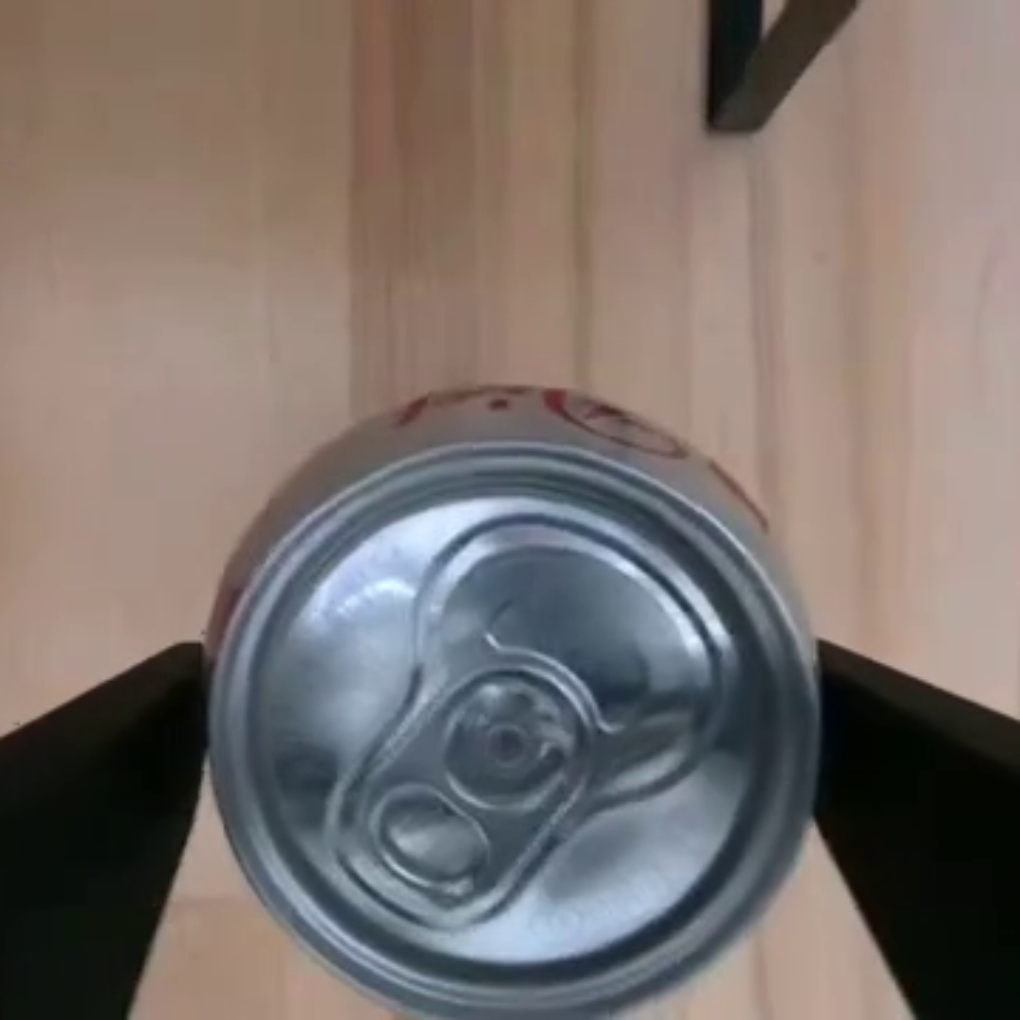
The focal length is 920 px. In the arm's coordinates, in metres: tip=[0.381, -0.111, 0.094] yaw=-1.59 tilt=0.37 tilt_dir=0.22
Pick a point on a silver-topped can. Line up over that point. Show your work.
Silver-topped can: at (508, 752)
Spot straight below the gripper: (505, 671)
Error right in the image ≈ 0.000 m
Error up in the image ≈ -0.005 m
Image right, in the arm's axes = (cos(yaw), sin(yaw)) = (cos(-1.59), sin(-1.59)) = (-0.019, -1.000)
Image up, in the arm's axes = (-sin(yaw), cos(yaw)) = (1.000, -0.019)
Move = error right * image right + error up * image up = 0.000 * (-0.019, -1.000) + (-0.005) * (1.000, -0.019) = (-0.005, 0.000) m
Goal = tip + move = (0.381, -0.111) + (-0.005, 0.000) = (0.376, -0.111) m
Length of the move = sqrt((-0.005)^2 + 0.000^2) = 0.005 m
Lined up already (within 0.02 m)? 0.005 < 0.02, so yes
